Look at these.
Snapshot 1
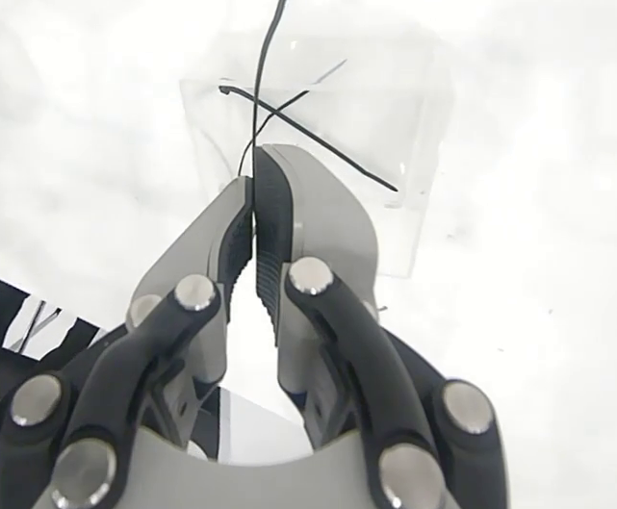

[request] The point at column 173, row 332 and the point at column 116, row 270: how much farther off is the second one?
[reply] 231 millimeters
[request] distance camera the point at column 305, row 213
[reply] 95 millimeters
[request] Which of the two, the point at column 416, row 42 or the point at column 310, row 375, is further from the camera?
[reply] the point at column 416, row 42
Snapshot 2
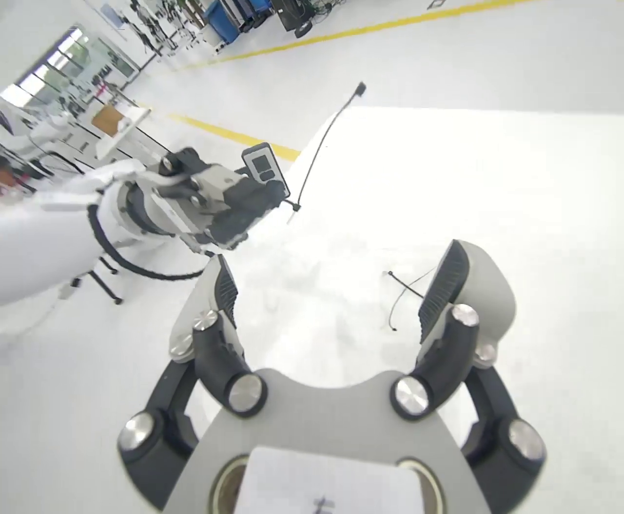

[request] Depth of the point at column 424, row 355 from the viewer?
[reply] 69 millimeters
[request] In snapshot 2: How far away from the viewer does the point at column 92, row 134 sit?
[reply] 2213 millimeters
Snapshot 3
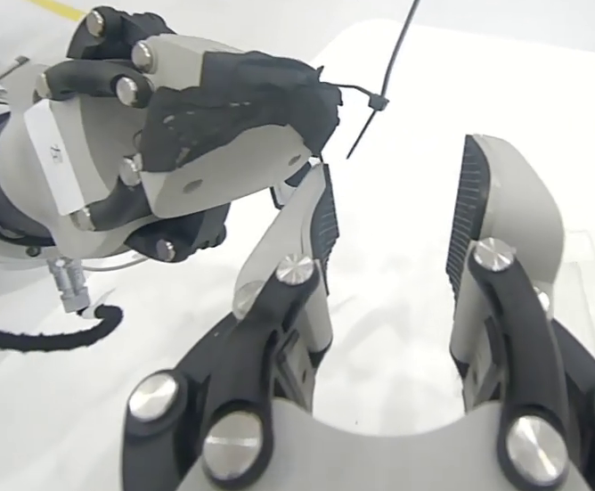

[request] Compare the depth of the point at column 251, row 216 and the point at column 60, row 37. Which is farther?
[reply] the point at column 60, row 37
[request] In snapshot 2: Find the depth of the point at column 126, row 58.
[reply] 4507 millimeters
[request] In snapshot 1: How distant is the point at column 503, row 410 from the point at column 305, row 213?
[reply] 307 millimeters
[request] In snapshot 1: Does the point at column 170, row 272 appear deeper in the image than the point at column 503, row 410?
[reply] nope
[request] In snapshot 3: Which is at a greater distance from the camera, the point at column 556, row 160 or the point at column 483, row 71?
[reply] the point at column 483, row 71
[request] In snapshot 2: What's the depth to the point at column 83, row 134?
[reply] 2175 millimeters
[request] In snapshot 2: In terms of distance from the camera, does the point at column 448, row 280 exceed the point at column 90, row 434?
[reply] nope
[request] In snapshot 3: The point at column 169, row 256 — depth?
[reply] 148 millimeters
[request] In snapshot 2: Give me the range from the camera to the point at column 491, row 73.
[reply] 1234 millimeters
